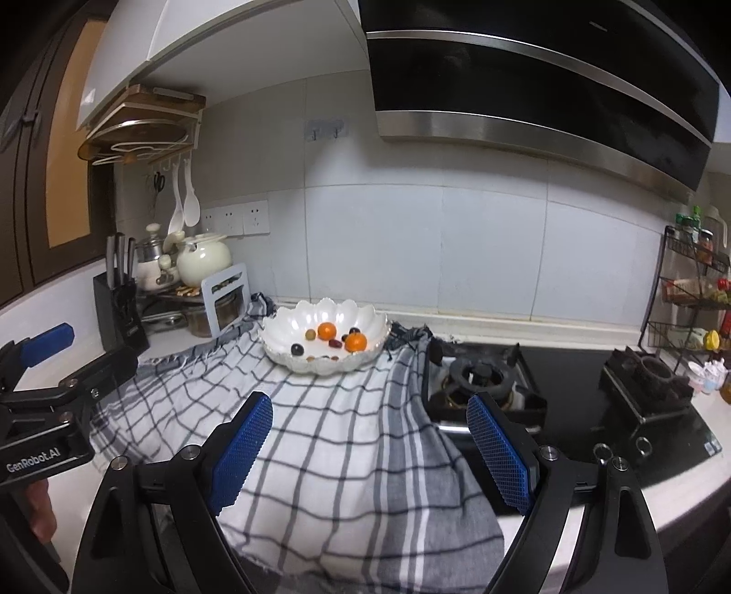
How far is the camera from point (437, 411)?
380 mm

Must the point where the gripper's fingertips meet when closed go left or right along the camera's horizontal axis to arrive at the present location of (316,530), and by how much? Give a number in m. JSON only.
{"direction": "left", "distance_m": 0.062}

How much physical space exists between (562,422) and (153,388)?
795 millimetres

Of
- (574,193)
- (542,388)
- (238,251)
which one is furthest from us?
(238,251)

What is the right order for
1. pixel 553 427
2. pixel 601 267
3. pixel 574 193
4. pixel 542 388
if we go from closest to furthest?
pixel 553 427
pixel 542 388
pixel 574 193
pixel 601 267

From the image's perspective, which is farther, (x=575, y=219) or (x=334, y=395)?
(x=575, y=219)

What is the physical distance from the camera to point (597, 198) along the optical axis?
48.9 centimetres

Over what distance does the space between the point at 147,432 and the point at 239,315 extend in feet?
1.475

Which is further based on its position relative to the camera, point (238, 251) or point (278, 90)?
point (238, 251)

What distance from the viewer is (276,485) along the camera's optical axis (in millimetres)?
302

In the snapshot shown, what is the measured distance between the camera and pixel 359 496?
11.55 inches

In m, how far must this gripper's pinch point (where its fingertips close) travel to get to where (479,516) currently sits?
0.245

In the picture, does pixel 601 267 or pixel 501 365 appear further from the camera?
pixel 601 267

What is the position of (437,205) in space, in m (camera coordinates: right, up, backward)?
(0.153, 0.247, -0.597)

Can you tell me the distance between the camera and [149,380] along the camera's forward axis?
1.541 ft

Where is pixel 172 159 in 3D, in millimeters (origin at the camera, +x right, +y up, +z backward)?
(-554, 434, -556)

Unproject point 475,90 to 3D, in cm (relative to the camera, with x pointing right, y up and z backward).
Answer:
(19.1, 40.6, -36.3)

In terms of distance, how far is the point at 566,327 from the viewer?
62.0 cm

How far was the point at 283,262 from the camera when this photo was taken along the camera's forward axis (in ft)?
2.391

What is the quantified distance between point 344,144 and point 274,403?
22.83 inches

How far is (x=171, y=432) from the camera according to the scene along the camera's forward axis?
35.2 cm

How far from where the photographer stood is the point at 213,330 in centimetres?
61.0

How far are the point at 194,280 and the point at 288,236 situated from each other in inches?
10.84

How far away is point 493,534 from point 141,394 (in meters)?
0.648

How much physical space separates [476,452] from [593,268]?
0.577 metres

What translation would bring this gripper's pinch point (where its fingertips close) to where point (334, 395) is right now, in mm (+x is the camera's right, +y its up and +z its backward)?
(-62, -106, -345)

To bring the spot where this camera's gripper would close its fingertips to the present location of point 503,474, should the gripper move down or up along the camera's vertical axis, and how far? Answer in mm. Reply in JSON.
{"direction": "down", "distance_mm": 18}
